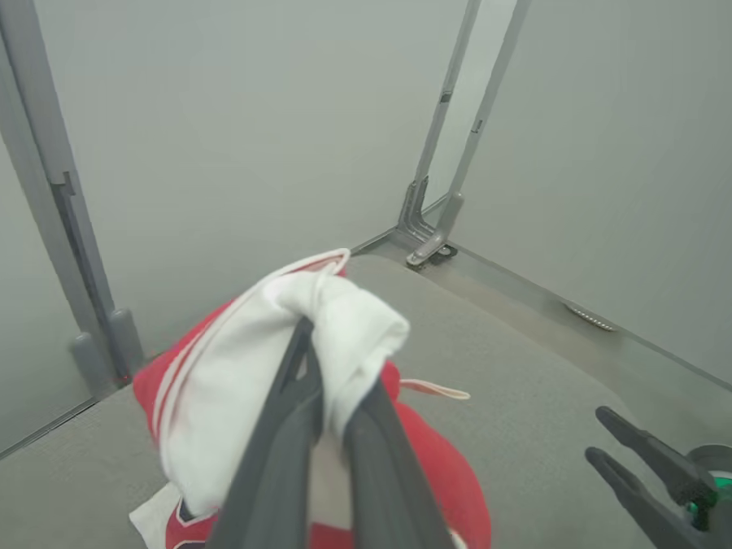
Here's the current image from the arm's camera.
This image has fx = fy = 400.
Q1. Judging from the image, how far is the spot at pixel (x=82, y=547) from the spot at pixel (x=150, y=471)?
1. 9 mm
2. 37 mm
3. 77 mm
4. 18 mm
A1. 3

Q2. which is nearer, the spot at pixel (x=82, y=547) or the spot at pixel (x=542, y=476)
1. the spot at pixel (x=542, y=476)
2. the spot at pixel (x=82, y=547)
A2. 2

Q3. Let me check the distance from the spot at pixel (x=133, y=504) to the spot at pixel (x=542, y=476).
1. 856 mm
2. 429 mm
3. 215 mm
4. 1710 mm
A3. 2

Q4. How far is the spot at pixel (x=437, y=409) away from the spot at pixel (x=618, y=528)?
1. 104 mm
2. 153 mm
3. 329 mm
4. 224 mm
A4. 4

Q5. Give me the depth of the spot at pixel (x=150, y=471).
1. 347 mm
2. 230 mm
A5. 1

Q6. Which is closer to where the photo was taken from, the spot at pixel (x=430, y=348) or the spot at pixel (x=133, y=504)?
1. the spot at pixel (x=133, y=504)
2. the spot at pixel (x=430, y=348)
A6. 1

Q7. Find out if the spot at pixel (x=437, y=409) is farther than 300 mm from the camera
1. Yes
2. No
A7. 1

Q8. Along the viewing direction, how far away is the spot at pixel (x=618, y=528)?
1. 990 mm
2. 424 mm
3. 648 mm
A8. 2

